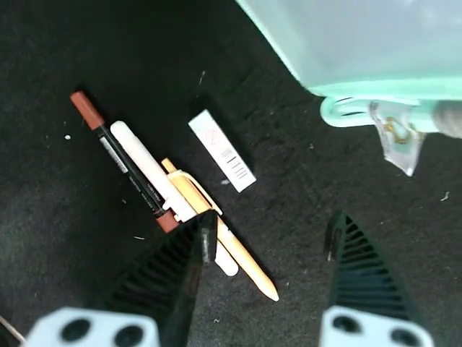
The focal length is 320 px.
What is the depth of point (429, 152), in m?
0.26
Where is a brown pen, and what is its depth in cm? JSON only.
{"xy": [116, 155], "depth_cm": 23.4}
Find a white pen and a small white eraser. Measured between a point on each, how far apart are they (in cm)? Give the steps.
White pen: at (155, 181), depth ≈ 23.7 cm
Small white eraser: at (222, 151), depth ≈ 23.8 cm
Gap in the image plane ≈ 5.4 cm
Depth gap = 23.8 - 23.7 = 0.1 cm
Total distance = √(gap in the image plane² + depth gap²) = √(5.4² + 0.1²) = 5.4 cm
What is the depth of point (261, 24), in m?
0.23
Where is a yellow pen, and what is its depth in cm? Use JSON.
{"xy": [224, 239], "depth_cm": 25.2}
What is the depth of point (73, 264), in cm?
24.9
